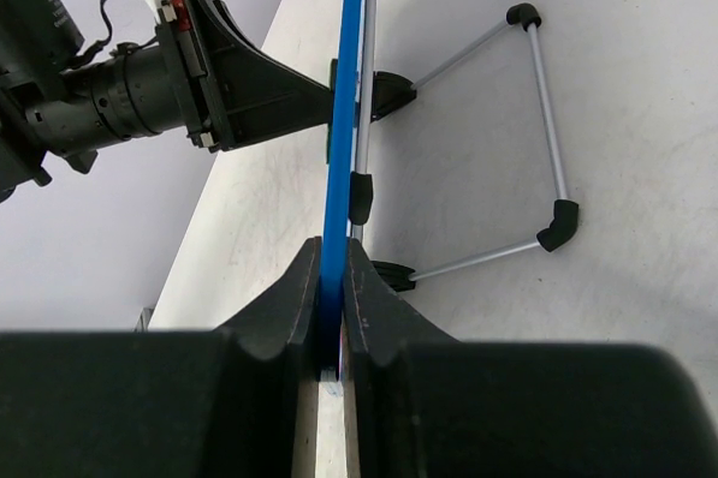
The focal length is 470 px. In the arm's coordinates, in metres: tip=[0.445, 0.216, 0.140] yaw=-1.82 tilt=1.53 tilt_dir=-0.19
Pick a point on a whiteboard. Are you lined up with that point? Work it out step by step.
Whiteboard: pixel (345, 106)
Going straight down, the gripper lands at: (560, 329)
Error right in the image ≈ 0.034 m, after correcting for the viewing angle (in raw pixels, the point is left of the landing spot)
Error up in the image ≈ 0.025 m
Image right, in the arm's axes = (cos(yaw), sin(yaw)) = (cos(-1.82), sin(-1.82)) = (-0.247, -0.969)
Image up, in the arm's axes = (-sin(yaw), cos(yaw)) = (0.969, -0.247)
Move = error right × image right + error up × image up = 0.034 × (-0.247, -0.969) + 0.025 × (0.969, -0.247) = (0.016, -0.039) m
Target = tip + move = (0.445, 0.216) + (0.016, -0.039) = (0.461, 0.177) m
Distance to move = √(0.016² + (-0.039)²) = 0.042 m
Lined up (within 0.02 m)? 0.042 ≥ 0.02, so no
